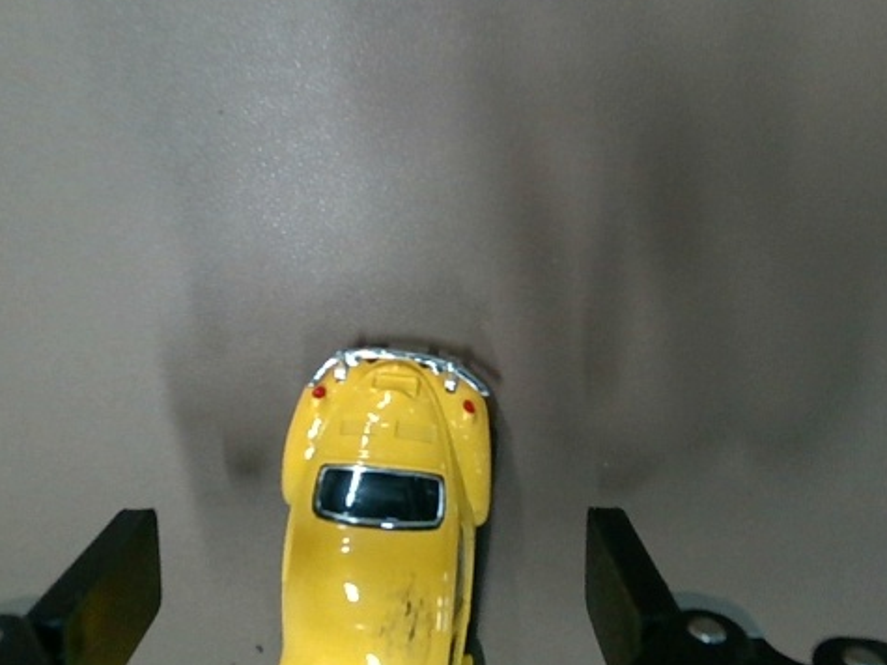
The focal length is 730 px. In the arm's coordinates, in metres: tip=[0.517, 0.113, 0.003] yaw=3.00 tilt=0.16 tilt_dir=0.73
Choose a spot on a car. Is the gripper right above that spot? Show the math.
Car: at (383, 531)
Where the gripper would land: (375, 522)
Gap right in the image ~ 0.005 m
Gap up in the image ~ 0.012 m
Image right, in the arm's axes = (cos(yaw), sin(yaw)) = (cos(3.00), sin(3.00)) = (-0.990, 0.141)
Image up, in the arm's axes = (-sin(yaw), cos(yaw)) = (-0.141, -0.990)
Move = gap right * image right + gap up * image up = 0.005 * (-0.990, 0.141) + 0.012 * (-0.141, -0.990) = (-0.007, -0.011) m
New position = tip + move = (0.517, 0.113) + (-0.007, -0.011) = (0.510, 0.102) m
Length of the move = sqrt((-0.007)**2 + (-0.011)**2) = 0.013 m
Lined up (within 0.02 m)? 0.013 < 0.02, so yes
